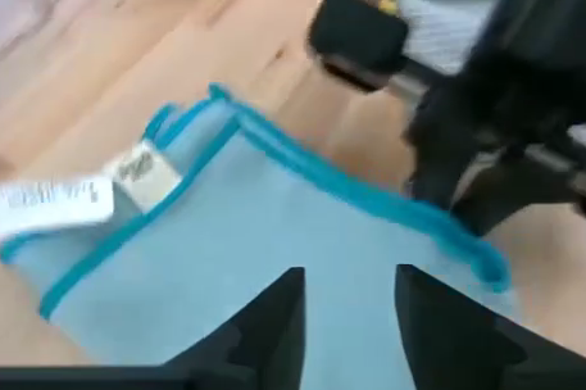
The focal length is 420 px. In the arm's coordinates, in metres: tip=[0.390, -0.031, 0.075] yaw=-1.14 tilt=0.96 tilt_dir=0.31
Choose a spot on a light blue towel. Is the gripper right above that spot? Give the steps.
Light blue towel: at (142, 279)
Spot straight below the gripper: (304, 363)
Offset right in the picture ≈ -0.074 m
Offset up in the picture ≈ 0.034 m
Picture right, in the arm's axes = (cos(yaw), sin(yaw)) = (cos(-1.14), sin(-1.14)) = (0.418, -0.909)
Picture up, in the arm's axes = (-sin(yaw), cos(yaw)) = (0.909, 0.418)
Move = offset right × picture right + offset up × picture up = -0.074 × (0.418, -0.909) + 0.034 × (0.909, 0.418) = (0.000, 0.081) m
New position = tip + move = (0.390, -0.031) + (0.000, 0.081) = (0.390, 0.050) m
Length of the move = √(0.000² + 0.081²) = 0.081 m
Lined up (within 0.02 m)? 0.081 ≥ 0.02, so no
